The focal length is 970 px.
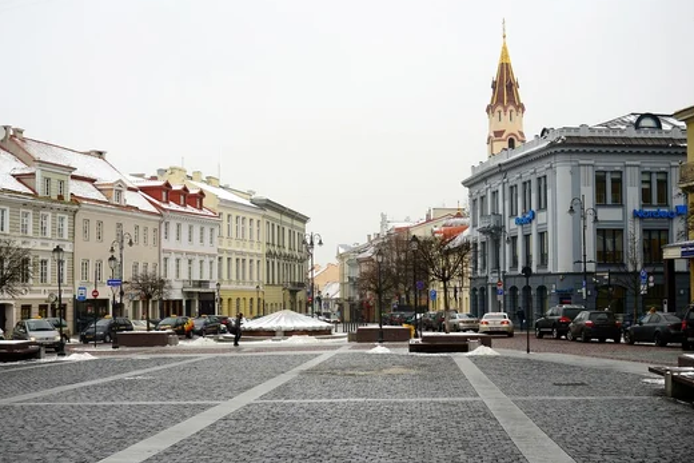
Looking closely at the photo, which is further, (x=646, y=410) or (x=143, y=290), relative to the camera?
(x=143, y=290)

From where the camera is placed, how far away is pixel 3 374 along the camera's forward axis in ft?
83.1

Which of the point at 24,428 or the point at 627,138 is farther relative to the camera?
the point at 627,138

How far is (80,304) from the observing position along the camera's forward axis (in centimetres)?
6545

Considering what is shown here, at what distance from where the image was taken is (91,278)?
67.9 m

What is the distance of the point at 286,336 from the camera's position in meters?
47.7

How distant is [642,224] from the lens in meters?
69.4

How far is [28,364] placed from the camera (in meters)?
29.7

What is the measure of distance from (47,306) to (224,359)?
35168mm

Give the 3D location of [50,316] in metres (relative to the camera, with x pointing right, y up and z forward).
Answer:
(-18.96, -5.45, 61.68)

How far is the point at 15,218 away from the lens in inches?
2354

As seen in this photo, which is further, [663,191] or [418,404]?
[663,191]

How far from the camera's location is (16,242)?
59.7 meters

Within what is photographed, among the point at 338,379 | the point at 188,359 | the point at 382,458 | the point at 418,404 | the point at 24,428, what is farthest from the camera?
the point at 188,359

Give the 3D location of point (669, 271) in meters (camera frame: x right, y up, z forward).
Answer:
(17.68, -2.20, 53.43)

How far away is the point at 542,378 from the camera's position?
21.5 m

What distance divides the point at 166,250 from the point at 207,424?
6615cm

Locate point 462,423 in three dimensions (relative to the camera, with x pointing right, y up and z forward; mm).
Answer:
(1582, -2635, 13305)

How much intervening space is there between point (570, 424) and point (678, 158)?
6079cm

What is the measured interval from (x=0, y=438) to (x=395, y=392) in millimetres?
7826

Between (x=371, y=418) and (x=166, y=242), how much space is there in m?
66.2

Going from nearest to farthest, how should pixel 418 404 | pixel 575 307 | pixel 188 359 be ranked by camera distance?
1. pixel 418 404
2. pixel 188 359
3. pixel 575 307

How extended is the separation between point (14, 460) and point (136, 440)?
1.77 metres
